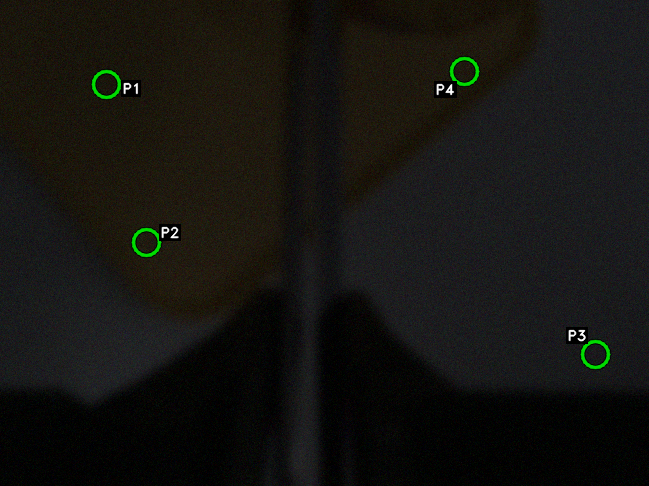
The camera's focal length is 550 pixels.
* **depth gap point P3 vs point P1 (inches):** 8.0
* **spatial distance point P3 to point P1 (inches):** 16.4
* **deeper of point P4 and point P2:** point P4
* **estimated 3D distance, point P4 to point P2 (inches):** 8.7
